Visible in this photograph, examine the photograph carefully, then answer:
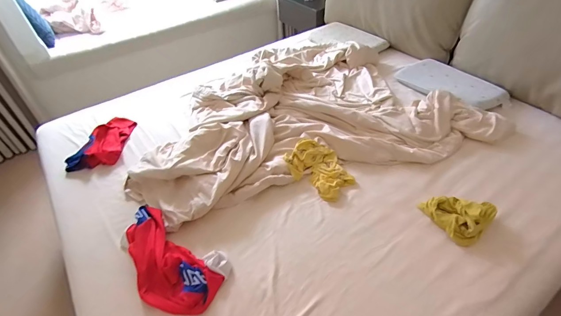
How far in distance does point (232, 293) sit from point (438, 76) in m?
1.371

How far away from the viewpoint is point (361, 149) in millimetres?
1243

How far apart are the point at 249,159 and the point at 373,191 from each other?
465 millimetres

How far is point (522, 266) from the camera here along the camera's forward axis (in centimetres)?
90.7

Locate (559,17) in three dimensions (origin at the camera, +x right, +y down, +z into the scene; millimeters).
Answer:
(1118, -561, 1278)

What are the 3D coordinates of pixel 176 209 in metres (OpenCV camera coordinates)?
(-0.350, 0.172, 1.075)

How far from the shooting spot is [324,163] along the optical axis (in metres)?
1.243

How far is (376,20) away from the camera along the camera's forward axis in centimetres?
195.1

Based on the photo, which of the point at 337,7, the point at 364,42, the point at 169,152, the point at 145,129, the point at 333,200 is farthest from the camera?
the point at 337,7

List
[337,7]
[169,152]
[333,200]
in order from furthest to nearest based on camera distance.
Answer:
[337,7] > [169,152] > [333,200]

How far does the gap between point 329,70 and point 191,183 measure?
1036mm

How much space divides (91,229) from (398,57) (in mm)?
1806

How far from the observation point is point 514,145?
126.0cm

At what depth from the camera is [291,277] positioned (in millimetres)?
919

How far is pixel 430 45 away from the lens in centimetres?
177.1

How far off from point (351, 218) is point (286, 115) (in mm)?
571

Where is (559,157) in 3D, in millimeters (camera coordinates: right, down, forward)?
(1059, -1, 1212)

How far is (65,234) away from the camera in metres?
1.116

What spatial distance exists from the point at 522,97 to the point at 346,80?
2.632 ft

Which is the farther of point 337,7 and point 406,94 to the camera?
point 337,7

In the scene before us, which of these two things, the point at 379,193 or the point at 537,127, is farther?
the point at 537,127

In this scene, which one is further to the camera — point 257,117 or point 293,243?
point 257,117

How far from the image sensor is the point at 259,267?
941 millimetres
